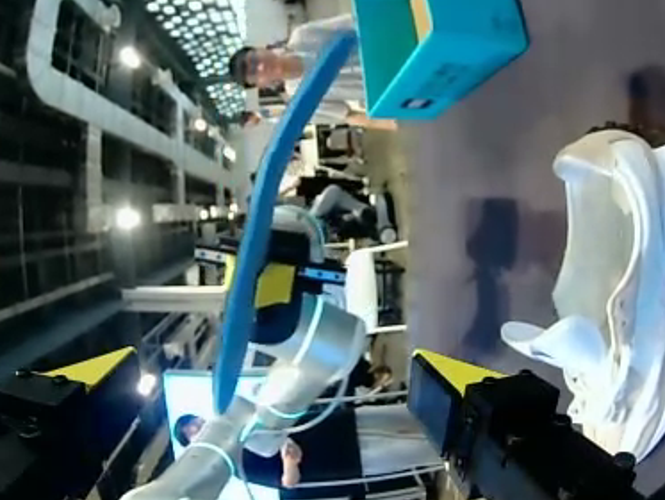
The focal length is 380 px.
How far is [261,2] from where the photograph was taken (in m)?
5.684

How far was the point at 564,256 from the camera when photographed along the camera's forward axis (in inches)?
14.90

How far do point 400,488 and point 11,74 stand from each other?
6.133m

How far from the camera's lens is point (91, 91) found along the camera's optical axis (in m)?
4.733

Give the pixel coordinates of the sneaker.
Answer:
(617, 272)

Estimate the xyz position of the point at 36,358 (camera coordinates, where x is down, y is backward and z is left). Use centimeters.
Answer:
(145.7, -345.5, 357.6)

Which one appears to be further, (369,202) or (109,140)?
(109,140)

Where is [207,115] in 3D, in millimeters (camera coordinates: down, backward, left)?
(-2611, -6658, 2381)

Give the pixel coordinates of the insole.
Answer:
(270,181)

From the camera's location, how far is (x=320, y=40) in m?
1.512

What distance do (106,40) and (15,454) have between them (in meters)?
7.195

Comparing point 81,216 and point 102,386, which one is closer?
point 102,386

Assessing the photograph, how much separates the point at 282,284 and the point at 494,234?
1.331 ft

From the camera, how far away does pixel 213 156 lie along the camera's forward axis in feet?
22.366

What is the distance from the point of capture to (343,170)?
4.889 metres

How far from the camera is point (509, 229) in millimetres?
498

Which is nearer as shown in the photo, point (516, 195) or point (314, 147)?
point (516, 195)

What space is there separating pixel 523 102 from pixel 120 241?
261.26 inches

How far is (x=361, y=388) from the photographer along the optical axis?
3.837 meters
